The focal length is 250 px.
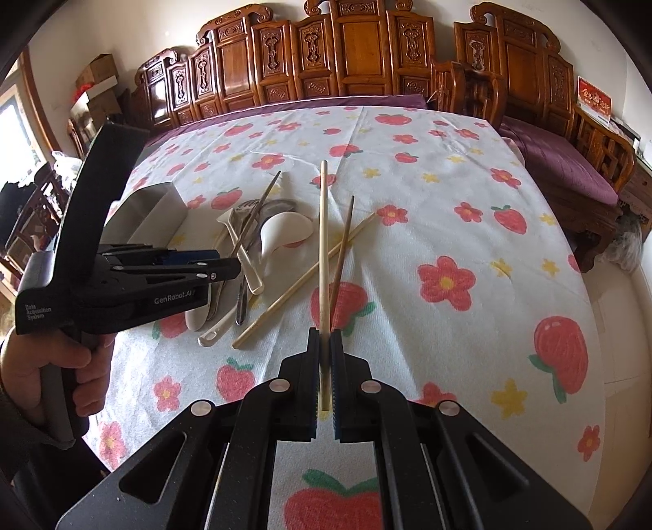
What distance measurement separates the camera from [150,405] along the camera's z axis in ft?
0.540

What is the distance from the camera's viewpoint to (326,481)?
0.125m

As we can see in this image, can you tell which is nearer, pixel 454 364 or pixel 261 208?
pixel 454 364

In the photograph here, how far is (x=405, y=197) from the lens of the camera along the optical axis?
27.9cm

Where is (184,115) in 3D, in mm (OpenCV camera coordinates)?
(-934, -1065, 1225)

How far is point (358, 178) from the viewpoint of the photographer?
31.4 cm

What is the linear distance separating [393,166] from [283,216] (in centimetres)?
18.3

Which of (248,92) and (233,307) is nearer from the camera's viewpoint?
(233,307)

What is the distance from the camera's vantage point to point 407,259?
224 mm

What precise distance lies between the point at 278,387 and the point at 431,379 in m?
0.128

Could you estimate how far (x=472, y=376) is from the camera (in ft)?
0.500

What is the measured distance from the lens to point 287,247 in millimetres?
253

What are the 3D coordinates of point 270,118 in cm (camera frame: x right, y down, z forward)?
(-14.1, -40.6, 55.1)

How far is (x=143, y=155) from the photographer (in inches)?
26.01

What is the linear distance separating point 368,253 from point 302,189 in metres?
0.140

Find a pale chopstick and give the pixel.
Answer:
[324, 245]

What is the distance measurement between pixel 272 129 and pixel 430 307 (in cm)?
50.5

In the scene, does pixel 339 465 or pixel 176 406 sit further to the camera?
pixel 176 406
